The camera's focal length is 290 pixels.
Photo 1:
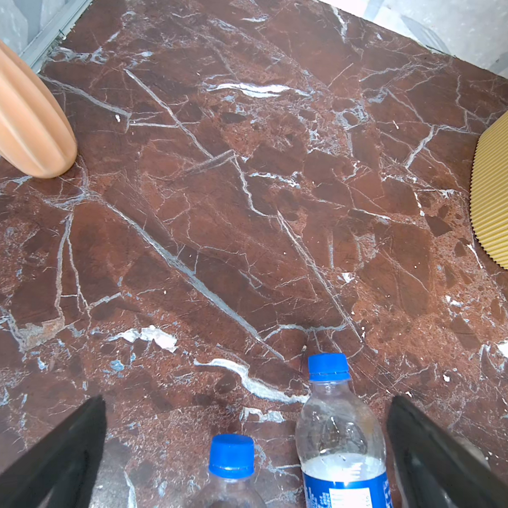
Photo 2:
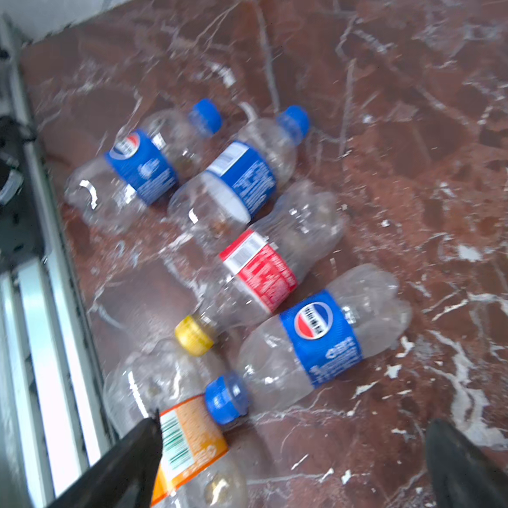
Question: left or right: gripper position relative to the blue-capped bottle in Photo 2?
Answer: Right.

